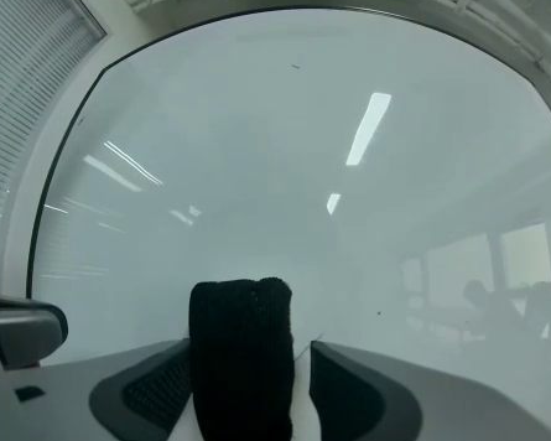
* **true distance point column 92, row 188 to point column 181, row 96 (cm):** 51.4
* **point column 181, row 96 depth estimate (cm):** 66.6
* **depth to point column 134, row 91 (cm):** 72.3
* **point column 92, row 188 observed depth (cm):** 51.6
* **camera-to-point column 82, row 200 distance (cm):** 49.6
